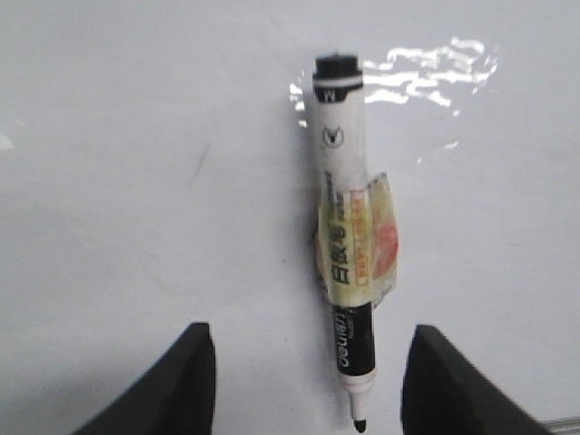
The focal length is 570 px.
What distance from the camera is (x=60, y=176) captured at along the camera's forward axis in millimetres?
197

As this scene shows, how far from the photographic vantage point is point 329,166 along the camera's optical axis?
177 millimetres

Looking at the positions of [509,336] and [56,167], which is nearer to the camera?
[56,167]

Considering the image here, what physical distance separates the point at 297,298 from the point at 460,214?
0.224ft

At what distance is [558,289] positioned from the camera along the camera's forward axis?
8.61 inches

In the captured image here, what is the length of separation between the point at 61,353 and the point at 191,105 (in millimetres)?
105

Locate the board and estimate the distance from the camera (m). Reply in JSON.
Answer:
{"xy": [114, 181], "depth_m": 0.198}

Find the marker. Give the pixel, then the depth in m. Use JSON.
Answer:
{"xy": [344, 226], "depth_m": 0.179}

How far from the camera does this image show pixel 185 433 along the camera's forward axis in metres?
0.095

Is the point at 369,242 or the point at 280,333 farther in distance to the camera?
the point at 280,333

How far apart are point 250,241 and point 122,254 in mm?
46

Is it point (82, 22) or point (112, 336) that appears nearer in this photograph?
point (82, 22)

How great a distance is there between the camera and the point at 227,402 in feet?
0.743

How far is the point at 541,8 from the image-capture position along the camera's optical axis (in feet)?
0.610

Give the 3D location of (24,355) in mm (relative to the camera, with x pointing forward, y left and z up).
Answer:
(216, 98, -51)

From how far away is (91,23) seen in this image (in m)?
0.182

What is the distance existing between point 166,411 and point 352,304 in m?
0.114

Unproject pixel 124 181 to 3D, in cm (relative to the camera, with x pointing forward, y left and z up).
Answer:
(19.9, 5.7, 1.3)

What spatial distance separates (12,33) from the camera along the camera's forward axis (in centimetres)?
18.3
